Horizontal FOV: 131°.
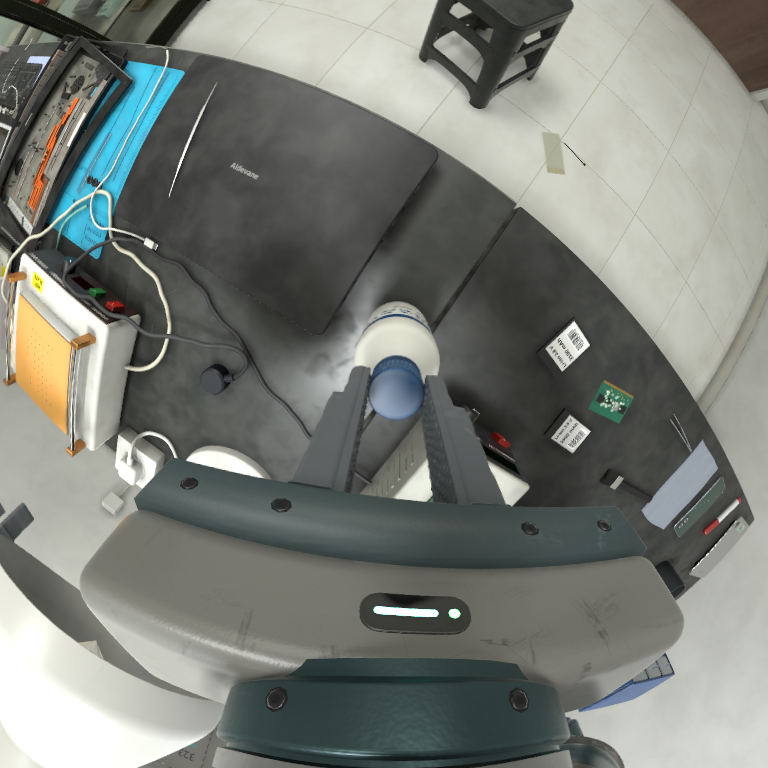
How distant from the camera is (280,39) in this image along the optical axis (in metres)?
0.719

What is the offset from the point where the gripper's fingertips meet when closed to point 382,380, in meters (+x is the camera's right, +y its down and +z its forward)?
(-0.008, -0.005, -0.014)

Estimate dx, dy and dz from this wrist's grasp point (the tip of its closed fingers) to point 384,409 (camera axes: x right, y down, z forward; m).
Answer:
(-0.007, 0.012, -0.008)

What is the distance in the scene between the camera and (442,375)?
1.263 ft

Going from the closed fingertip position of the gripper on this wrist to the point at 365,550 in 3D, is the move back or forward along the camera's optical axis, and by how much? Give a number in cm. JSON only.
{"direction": "back", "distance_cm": 14.7}

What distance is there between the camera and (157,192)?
0.931 feet

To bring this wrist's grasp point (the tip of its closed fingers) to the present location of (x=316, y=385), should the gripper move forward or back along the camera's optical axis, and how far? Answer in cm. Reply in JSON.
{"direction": "forward", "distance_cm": 18.7}

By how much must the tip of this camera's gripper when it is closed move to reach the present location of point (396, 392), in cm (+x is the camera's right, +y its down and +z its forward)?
(0.0, 0.2, -1.2)

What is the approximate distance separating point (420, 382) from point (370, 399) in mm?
31

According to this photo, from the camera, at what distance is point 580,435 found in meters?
0.403

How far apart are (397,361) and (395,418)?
3.4 centimetres

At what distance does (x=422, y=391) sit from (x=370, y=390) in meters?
0.030

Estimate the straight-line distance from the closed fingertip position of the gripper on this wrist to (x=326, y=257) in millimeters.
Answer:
179

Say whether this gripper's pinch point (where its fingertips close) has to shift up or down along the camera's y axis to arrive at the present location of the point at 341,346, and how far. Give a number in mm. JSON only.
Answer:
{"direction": "up", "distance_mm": 46}

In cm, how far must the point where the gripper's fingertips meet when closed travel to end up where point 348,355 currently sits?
18.2

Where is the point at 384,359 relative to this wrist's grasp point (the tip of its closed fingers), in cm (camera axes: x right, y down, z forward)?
(-0.7, -1.9, 1.4)

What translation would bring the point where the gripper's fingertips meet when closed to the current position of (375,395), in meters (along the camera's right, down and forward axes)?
(-0.012, 0.004, -0.011)

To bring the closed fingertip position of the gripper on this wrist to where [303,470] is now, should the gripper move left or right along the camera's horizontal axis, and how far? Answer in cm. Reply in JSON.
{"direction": "left", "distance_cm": 3.2}

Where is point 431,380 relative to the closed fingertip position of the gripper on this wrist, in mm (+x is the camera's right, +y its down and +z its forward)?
(20, -5, -13)

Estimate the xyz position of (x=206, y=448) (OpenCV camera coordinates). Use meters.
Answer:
(-0.255, 0.093, 0.429)
